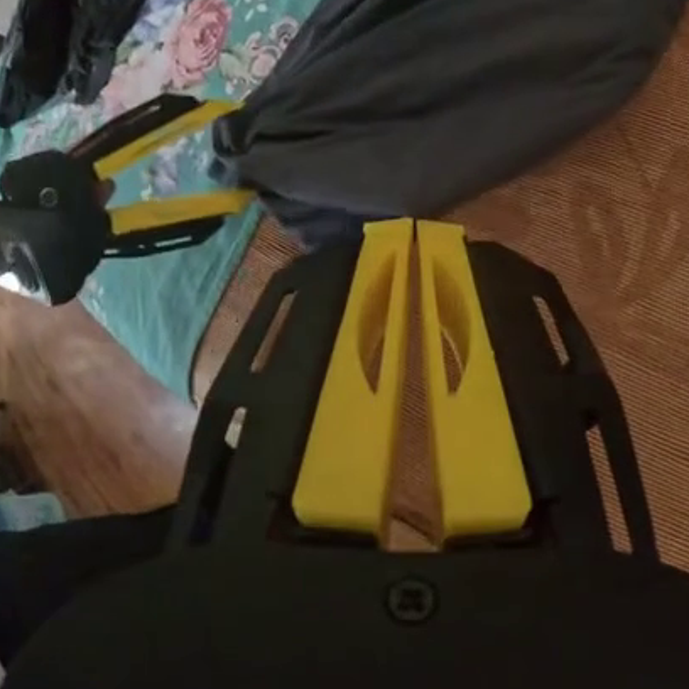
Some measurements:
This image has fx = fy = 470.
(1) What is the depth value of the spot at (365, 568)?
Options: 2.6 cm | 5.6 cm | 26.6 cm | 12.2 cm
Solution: 5.6 cm
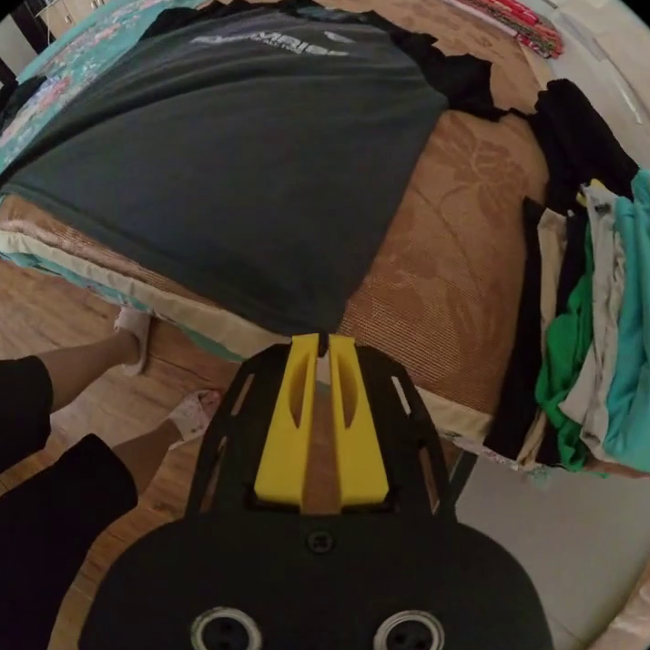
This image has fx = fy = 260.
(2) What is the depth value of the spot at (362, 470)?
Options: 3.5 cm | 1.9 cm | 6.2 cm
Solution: 6.2 cm
